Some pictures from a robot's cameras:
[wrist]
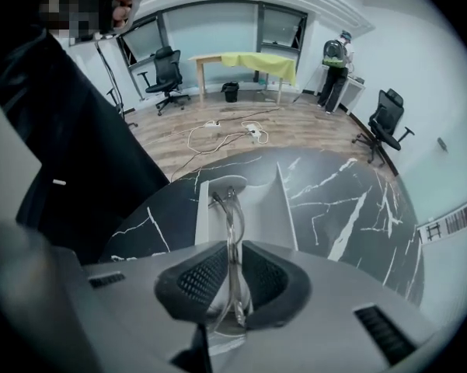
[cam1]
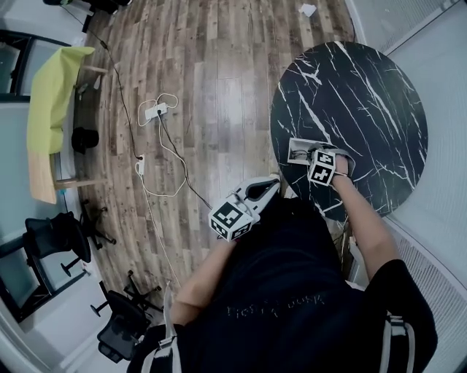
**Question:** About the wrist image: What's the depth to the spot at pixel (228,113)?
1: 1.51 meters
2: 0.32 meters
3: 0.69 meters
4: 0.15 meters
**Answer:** 1: 1.51 meters

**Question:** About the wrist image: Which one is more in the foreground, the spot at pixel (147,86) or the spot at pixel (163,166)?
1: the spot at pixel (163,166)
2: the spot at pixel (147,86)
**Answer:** 1: the spot at pixel (163,166)

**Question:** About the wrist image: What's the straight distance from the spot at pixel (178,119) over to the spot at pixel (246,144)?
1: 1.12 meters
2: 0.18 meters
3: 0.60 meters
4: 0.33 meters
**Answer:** 1: 1.12 meters

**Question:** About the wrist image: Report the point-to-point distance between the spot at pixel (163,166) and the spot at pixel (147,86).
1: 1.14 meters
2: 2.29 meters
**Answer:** 2: 2.29 meters

